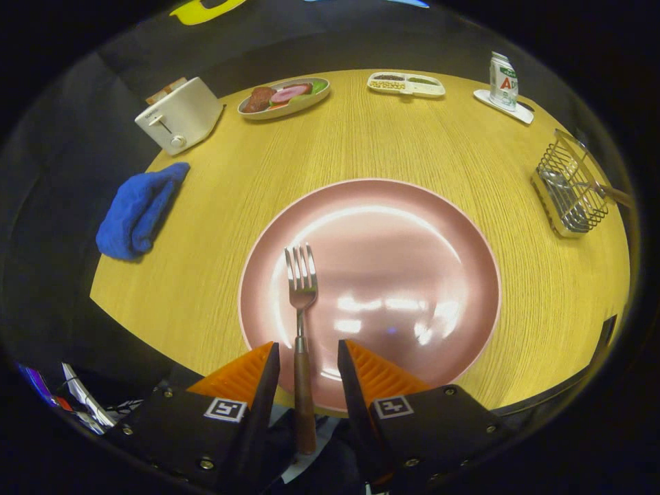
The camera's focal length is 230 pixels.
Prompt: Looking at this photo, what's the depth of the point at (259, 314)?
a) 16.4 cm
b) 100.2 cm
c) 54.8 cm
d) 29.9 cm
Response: a) 16.4 cm

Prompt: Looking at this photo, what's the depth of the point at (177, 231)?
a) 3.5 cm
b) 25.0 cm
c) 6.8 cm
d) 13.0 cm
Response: b) 25.0 cm

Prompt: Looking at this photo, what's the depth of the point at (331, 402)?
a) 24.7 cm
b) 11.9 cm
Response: b) 11.9 cm

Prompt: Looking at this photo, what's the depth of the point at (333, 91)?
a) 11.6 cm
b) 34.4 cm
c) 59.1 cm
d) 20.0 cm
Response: b) 34.4 cm

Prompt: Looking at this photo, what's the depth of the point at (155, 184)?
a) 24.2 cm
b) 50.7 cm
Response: a) 24.2 cm

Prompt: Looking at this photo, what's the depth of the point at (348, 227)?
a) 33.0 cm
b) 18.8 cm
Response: b) 18.8 cm

